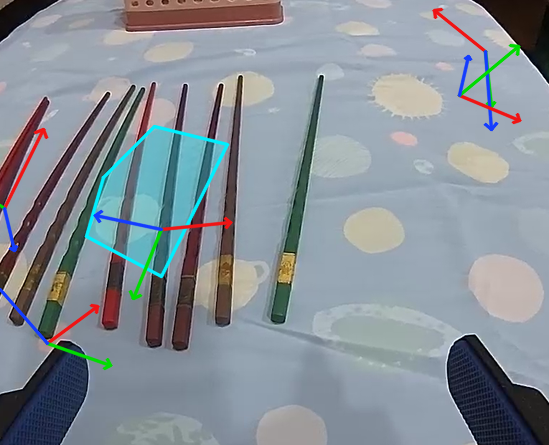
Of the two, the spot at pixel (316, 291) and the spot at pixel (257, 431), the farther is the spot at pixel (316, 291).
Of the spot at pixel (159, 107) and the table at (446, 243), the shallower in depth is the table at (446, 243).
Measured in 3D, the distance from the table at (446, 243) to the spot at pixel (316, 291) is 8.3 cm.
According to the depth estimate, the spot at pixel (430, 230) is 25.0 cm from the camera.
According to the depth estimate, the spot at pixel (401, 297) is 21.9 cm from the camera.
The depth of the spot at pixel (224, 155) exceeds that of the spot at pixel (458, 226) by 4.8 cm.
